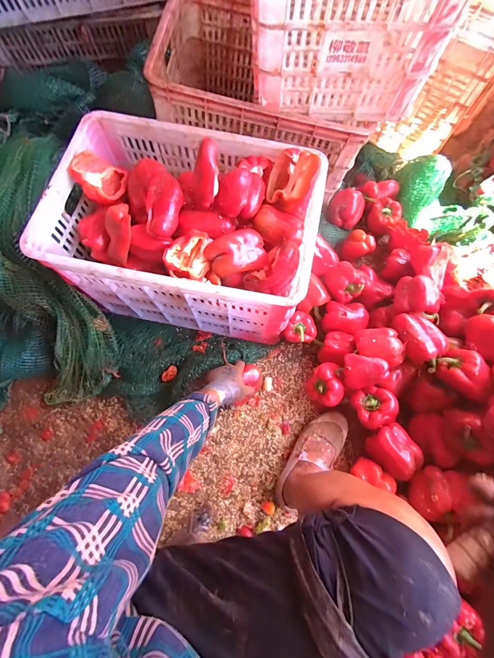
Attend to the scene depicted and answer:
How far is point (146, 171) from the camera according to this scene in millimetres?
602

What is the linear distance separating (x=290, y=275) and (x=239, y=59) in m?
0.734

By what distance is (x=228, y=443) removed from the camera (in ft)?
2.282

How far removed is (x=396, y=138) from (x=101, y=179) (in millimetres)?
899

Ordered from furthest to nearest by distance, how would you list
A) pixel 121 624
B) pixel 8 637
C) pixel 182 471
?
1. pixel 182 471
2. pixel 121 624
3. pixel 8 637

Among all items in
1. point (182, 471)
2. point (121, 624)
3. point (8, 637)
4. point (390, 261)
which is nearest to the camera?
point (8, 637)

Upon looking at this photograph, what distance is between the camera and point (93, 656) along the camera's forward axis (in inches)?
6.80

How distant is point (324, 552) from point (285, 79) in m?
0.749

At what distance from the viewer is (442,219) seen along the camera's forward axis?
31.90 inches

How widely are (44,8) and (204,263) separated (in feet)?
2.788

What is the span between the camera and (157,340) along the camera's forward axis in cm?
75.7

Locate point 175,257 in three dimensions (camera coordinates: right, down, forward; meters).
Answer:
(-0.137, -0.136, 0.560)

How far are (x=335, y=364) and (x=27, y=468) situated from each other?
0.743 metres

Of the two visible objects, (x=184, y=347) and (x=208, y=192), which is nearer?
(x=208, y=192)

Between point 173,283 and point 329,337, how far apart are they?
1.329 feet

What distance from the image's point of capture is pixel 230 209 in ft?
1.967

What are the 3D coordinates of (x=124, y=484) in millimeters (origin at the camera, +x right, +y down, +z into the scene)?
(-122, 156, 293)

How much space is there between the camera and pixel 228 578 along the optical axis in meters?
0.296

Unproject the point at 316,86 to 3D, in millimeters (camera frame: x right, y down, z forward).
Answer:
(138, -483, 577)

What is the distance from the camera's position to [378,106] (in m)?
0.609

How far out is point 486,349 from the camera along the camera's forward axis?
617 millimetres

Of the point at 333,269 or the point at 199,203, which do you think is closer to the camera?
the point at 199,203

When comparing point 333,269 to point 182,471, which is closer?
point 182,471
